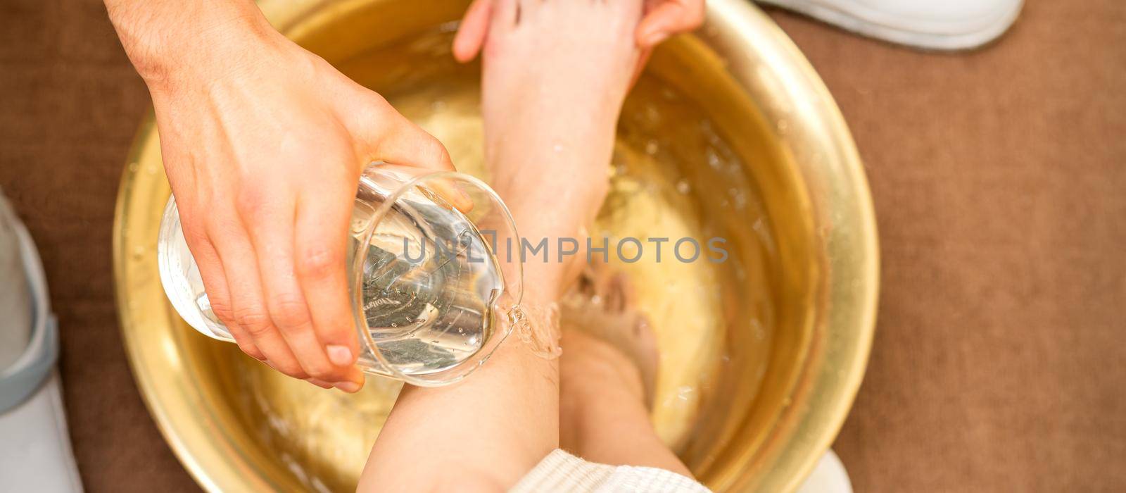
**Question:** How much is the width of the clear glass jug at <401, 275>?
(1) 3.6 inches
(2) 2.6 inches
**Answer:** (1)

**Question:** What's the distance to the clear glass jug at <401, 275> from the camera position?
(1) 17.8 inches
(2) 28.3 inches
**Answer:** (1)

